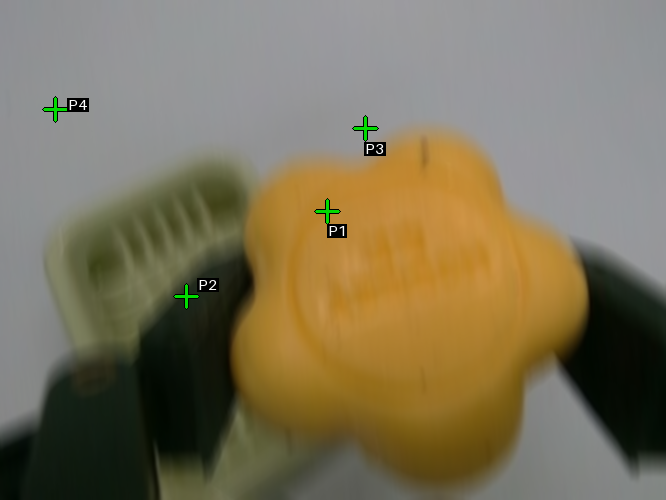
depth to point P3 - 9.4 inches.
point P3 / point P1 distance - 7.0 inches.
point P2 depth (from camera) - 3.0 inches.
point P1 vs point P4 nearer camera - Point P1.
